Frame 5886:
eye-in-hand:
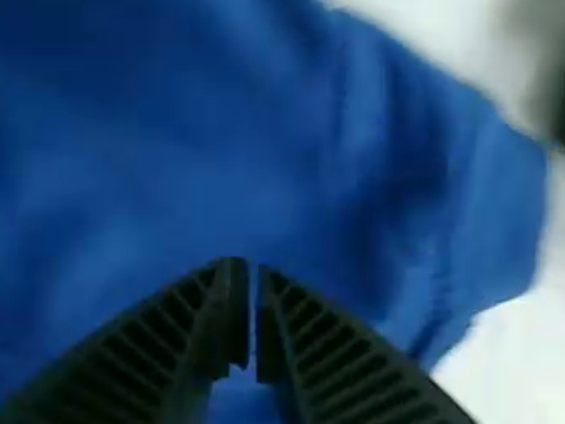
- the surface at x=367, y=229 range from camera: 19.2 cm
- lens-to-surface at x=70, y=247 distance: 18.3 cm
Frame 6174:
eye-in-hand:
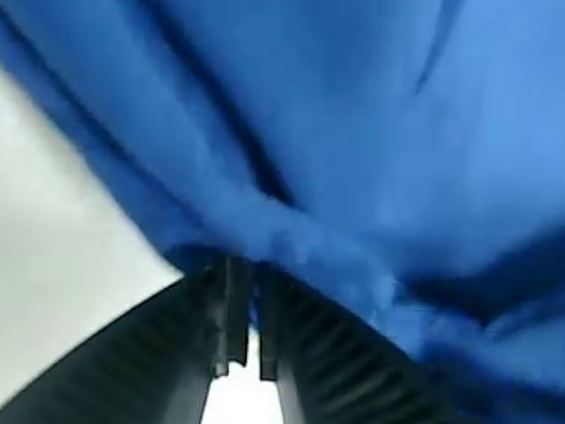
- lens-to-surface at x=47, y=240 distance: 13.7 cm
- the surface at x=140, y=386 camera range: 9.9 cm
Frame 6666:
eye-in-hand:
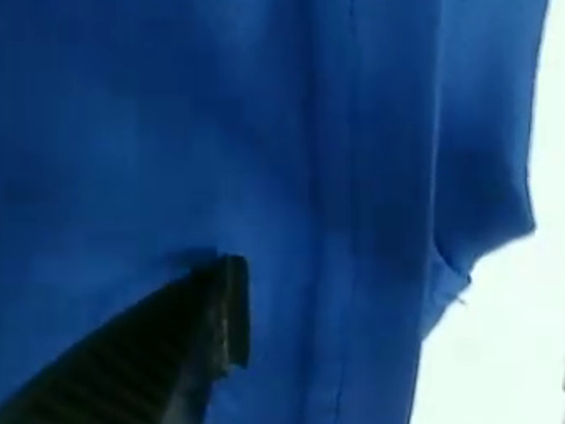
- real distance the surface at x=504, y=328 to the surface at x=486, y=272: 1.6 cm
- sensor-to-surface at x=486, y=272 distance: 15.4 cm
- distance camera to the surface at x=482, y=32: 11.9 cm
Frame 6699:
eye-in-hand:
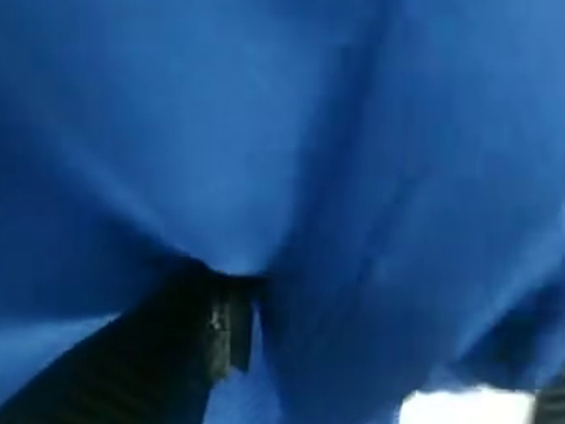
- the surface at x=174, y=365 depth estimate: 10.3 cm
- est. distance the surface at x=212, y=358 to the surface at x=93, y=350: 2.1 cm
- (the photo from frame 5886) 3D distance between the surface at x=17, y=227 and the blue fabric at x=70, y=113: 3.0 cm
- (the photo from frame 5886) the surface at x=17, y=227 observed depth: 18.2 cm
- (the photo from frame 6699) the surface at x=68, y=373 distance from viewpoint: 9.9 cm
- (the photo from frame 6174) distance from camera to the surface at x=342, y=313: 11.5 cm
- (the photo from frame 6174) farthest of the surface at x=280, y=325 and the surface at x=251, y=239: the surface at x=251, y=239
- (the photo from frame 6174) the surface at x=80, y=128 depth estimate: 13.2 cm
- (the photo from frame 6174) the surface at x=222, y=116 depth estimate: 13.4 cm
